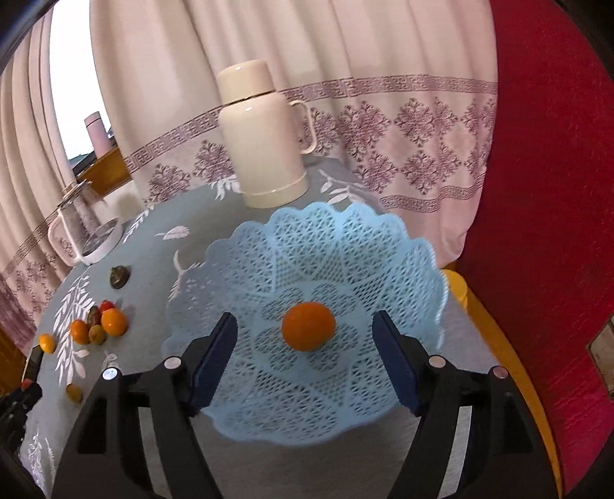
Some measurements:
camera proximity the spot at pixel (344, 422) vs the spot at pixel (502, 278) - the spot at pixel (344, 422)
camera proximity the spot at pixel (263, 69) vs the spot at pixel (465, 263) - the spot at pixel (263, 69)
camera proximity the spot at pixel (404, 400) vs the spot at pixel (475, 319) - the spot at pixel (404, 400)
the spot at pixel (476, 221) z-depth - 816 mm
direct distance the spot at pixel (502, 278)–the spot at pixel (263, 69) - 1040 mm
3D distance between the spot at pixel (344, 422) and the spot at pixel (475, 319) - 1038 mm
